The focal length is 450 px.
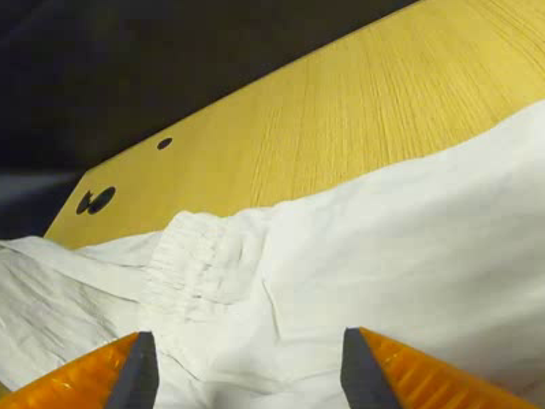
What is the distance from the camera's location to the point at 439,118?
0.320m

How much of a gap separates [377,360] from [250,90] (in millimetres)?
489

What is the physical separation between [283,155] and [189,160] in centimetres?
15.8

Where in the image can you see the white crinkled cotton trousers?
[391,290]

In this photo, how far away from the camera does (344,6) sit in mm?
453

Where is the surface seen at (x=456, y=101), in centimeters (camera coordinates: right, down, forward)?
(15.0, -8.8, 32.1)

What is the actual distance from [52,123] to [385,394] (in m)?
0.640

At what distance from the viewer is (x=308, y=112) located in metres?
0.438

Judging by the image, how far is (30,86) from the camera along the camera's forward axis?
1.757 ft

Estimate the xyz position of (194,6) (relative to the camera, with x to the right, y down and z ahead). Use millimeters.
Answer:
(-87, -257, 449)

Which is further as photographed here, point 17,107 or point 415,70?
point 17,107

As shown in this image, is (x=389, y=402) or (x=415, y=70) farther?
(x=415, y=70)

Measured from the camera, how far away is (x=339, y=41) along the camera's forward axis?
51.2 centimetres

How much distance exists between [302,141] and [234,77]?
0.649 ft

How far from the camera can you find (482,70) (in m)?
0.329

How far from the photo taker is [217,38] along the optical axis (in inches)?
19.37

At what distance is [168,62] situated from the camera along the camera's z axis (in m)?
0.518

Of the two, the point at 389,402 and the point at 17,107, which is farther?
the point at 17,107
